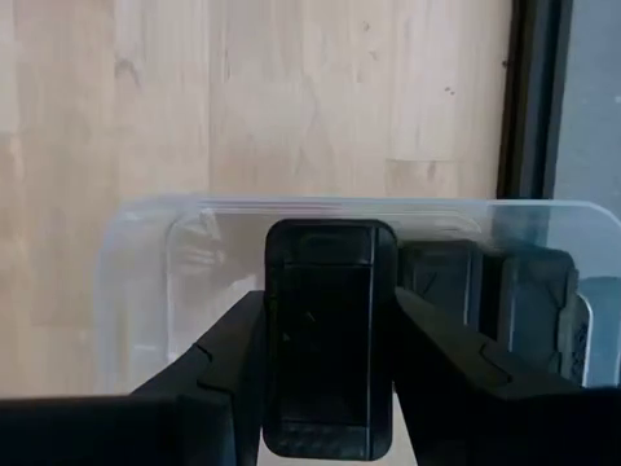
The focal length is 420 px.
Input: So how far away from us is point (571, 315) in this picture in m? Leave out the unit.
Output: 0.160
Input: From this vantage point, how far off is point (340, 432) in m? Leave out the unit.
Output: 0.091
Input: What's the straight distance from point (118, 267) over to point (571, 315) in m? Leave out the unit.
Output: 0.204
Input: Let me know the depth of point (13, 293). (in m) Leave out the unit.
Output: 0.208
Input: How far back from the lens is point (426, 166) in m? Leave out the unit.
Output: 0.232
